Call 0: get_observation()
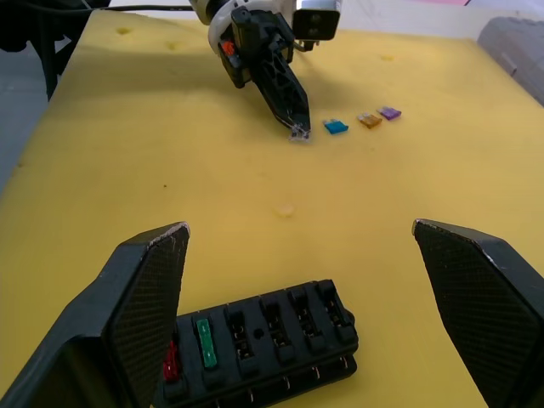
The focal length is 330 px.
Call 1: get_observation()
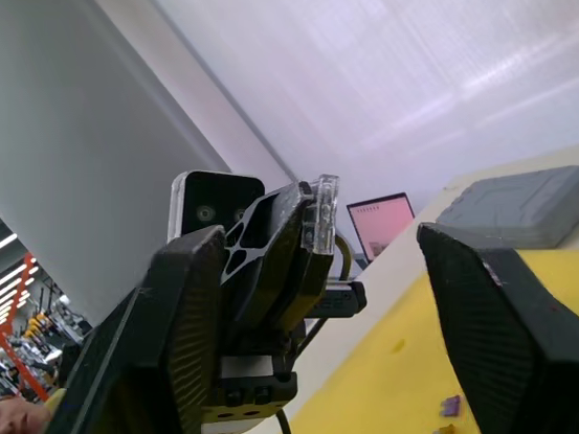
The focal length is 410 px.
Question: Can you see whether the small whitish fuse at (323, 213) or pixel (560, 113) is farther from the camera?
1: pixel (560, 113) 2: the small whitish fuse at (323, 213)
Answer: 1

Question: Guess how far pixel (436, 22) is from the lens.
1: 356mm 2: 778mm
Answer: 2

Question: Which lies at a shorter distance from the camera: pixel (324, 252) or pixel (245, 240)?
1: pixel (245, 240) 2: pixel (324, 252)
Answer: 2

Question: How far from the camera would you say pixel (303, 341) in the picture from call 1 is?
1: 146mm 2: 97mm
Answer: 1

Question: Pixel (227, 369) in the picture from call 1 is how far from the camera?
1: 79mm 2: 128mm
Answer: 2

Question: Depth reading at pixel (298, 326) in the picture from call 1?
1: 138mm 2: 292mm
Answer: 1

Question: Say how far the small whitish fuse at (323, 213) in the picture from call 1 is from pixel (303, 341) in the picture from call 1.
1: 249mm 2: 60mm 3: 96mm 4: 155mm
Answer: 2

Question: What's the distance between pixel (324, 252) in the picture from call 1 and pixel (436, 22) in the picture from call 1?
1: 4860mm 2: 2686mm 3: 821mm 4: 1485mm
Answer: 3

